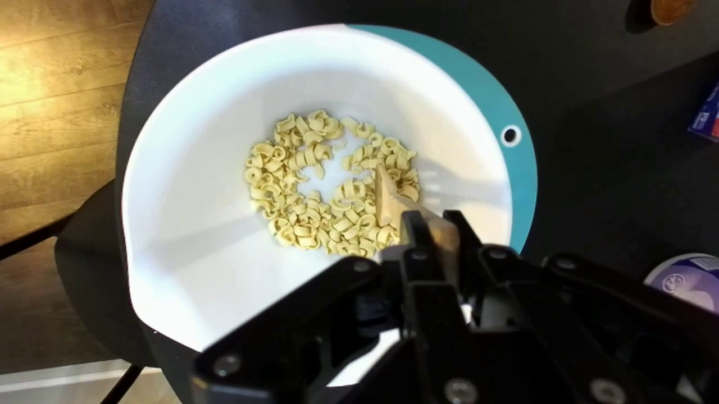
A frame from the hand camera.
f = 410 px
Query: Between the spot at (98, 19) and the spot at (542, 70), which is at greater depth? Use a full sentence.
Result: Checking the spot at (98, 19) against the spot at (542, 70), the farther from the camera turns out to be the spot at (98, 19).
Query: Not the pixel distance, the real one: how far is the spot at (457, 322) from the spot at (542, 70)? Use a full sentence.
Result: A string stretched from the spot at (457, 322) to the spot at (542, 70) would measure 40.3 cm.
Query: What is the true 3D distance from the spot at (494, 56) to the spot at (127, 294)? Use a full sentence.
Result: Measured point to point, the spot at (494, 56) and the spot at (127, 294) are 81.4 cm apart.
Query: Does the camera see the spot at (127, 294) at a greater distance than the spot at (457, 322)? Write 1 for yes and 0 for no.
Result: 1
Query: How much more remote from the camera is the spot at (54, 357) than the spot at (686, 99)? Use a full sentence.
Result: From the viewpoint, the spot at (54, 357) is farther than the spot at (686, 99) by approximately 110.7 cm.
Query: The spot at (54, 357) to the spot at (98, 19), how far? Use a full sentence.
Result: The segment joining the spot at (54, 357) and the spot at (98, 19) has a length of 121.9 cm.
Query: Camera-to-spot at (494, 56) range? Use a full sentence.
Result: The scene depth at the spot at (494, 56) is 42.0 cm.
